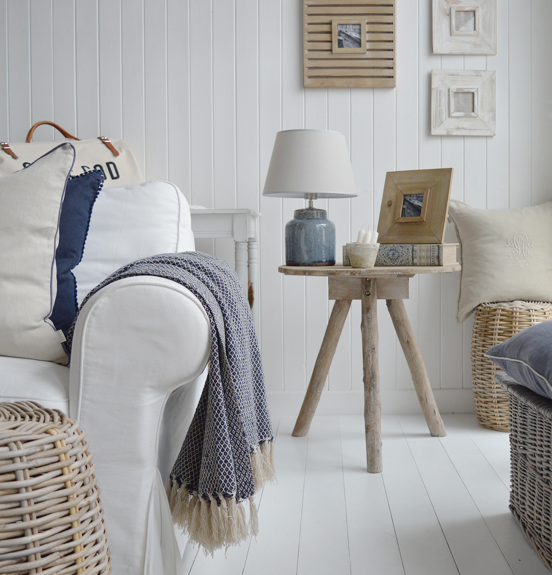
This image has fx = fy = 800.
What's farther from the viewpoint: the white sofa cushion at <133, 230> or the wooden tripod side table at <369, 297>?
The wooden tripod side table is farther.
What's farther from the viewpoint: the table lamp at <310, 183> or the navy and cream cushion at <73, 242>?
The table lamp is farther.
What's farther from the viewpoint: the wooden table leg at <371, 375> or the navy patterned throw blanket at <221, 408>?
The wooden table leg is farther.
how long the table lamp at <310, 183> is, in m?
It comes to about 0.37m.
